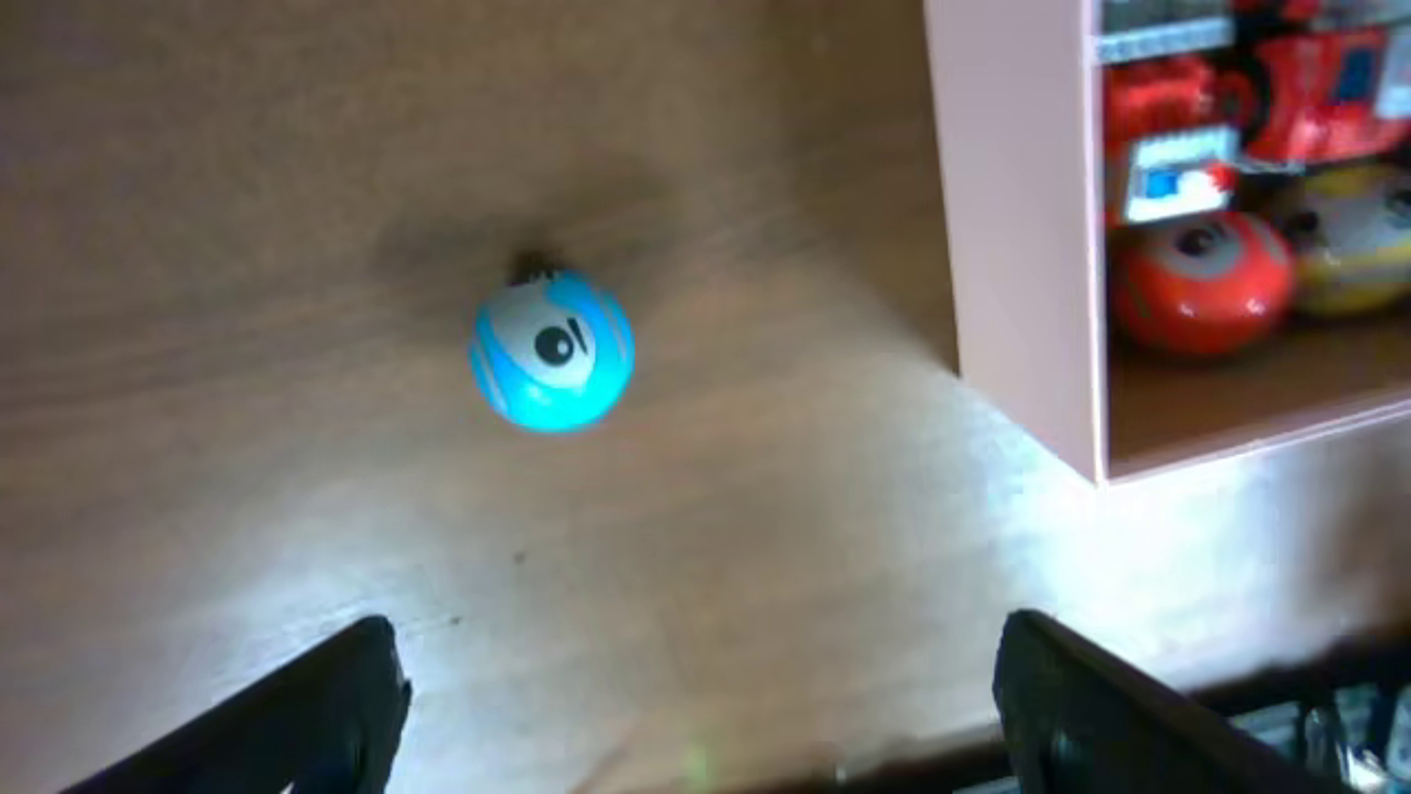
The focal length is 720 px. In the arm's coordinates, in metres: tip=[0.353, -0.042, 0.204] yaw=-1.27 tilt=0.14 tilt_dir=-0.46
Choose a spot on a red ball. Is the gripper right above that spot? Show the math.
Red ball: at (1202, 267)
Going straight down, the gripper lands at: (657, 298)
Error right in the picture ≈ 0.201 m
Error up in the picture ≈ 0.021 m
Picture right, in the arm's axes = (cos(yaw), sin(yaw)) = (cos(-1.27), sin(-1.27)) = (0.296, -0.955)
Picture up, in the arm's axes = (-sin(yaw), cos(yaw)) = (0.955, 0.296)
Move = error right · picture right + error up · picture up = 0.201 · (0.296, -0.955) + 0.021 · (0.955, 0.296) = (0.080, -0.186) m
Target = tip + move = (0.353, -0.042) + (0.080, -0.186) = (0.433, -0.228) m
Distance to move = √(0.080² + (-0.186)²) = 0.202 m
Lined up (within 0.02 m)? 0.202 ≥ 0.02, so no
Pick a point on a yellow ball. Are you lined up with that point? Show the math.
Yellow ball: at (1339, 217)
Going straight down, the gripper lands at: (657, 298)
Error right in the picture ≈ 0.254 m
Error up in the picture ≈ 0.039 m
Picture right, in the arm's axes = (cos(yaw), sin(yaw)) = (cos(-1.27), sin(-1.27)) = (0.296, -0.955)
Picture up, in the arm's axes = (-sin(yaw), cos(yaw)) = (0.955, 0.296)
Move = error right · picture right + error up · picture up = 0.254 · (0.296, -0.955) + 0.039 · (0.955, 0.296) = (0.112, -0.231) m
Target = tip + move = (0.353, -0.042) + (0.112, -0.231) = (0.465, -0.273) m
Distance to move = √(0.112² + (-0.231)²) = 0.257 m
Lined up (within 0.02 m)? 0.257 ≥ 0.02, so no
